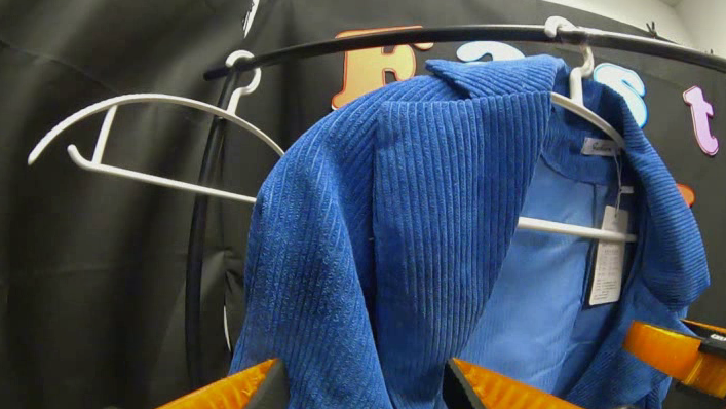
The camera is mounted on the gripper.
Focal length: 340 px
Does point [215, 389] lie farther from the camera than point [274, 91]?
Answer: No.
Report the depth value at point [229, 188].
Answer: About 0.852 m.
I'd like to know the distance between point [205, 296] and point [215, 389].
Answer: About 0.761 m.
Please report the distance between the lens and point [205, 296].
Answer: About 0.748 m.
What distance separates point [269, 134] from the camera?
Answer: About 0.856 m.
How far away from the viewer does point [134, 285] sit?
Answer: About 0.528 m.
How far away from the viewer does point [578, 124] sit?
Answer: About 0.211 m.
